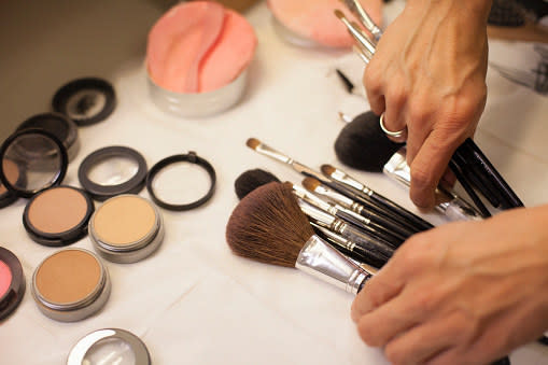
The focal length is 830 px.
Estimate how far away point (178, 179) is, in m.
0.574
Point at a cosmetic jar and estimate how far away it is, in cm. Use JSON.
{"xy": [71, 284], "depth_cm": 50.4}
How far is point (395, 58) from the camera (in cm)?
52.7
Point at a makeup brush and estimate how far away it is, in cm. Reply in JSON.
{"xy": [287, 238], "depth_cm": 51.1}
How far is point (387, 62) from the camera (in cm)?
52.8
